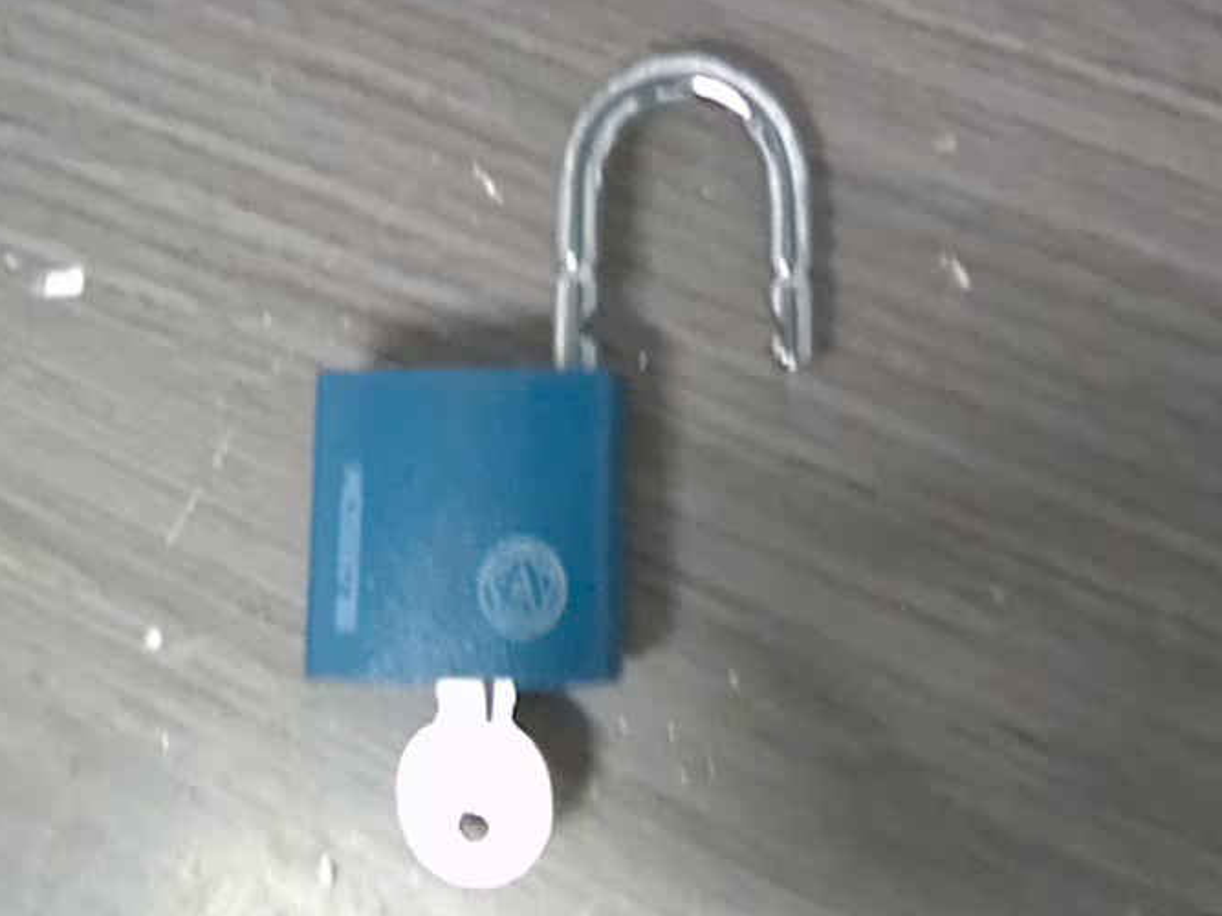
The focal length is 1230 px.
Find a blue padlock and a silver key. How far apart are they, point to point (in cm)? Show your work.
Blue padlock: pixel (462, 535), depth ≈ 14.1 cm
Silver key: pixel (471, 801), depth ≈ 14.5 cm
Offset across the image ≈ 3.0 cm
Depth offset = 14.5 − 14.1 = 0.4 cm
Total distance = √(offset across the image² + depth offset²) = √(3.0² + 0.4²) = 3.0 cm
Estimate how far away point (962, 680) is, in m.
0.14
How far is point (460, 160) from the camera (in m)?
0.16
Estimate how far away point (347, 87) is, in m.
0.17
